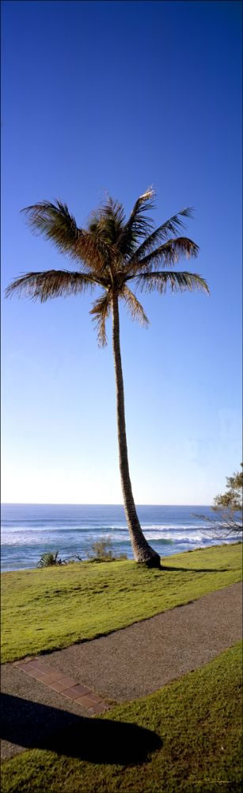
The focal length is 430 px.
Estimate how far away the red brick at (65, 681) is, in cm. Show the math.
Edges: (51, 673), (75, 685)
Real size ≈ 28.9 cm
Size in the image = √((75 − 51)² + (685 − 673)²) = 27 px
Distance from the camera = focal length × real size ÷ size in the image = 430 × 28.9 ÷ 27 = 460.3 cm
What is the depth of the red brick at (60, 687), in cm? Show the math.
Edges: (50, 683), (73, 689)
Real size ≈ 25.0 cm
Size in the image = √((73 − 50)² + (689 − 683)²) = 24 px
Distance from the camera = focal length × real size ÷ size in the image = 430 × 25.0 ÷ 24 = 447.9 cm
